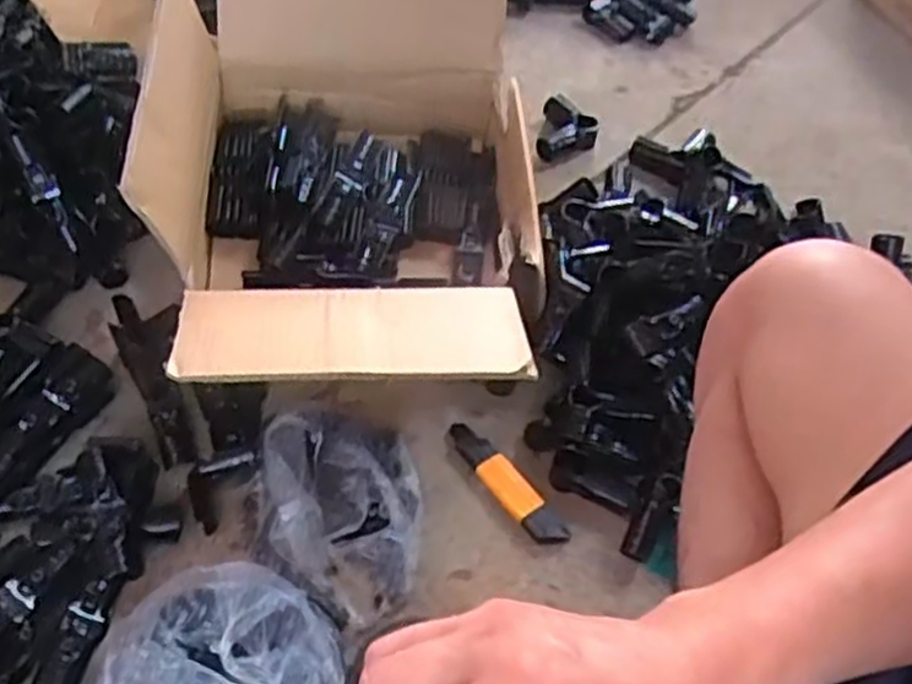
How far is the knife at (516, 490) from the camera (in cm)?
84.7
